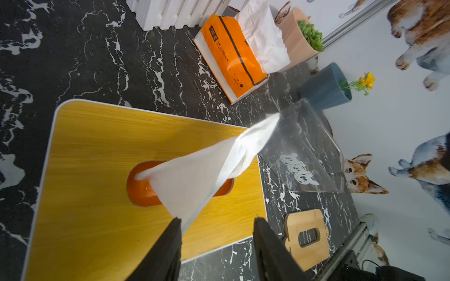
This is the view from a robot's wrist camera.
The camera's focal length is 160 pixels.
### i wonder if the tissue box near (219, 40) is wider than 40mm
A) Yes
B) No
A

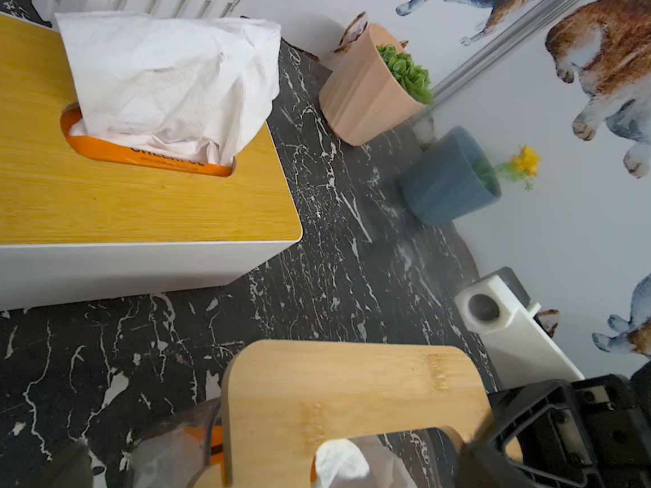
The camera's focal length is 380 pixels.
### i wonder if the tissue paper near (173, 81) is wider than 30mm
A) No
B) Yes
B

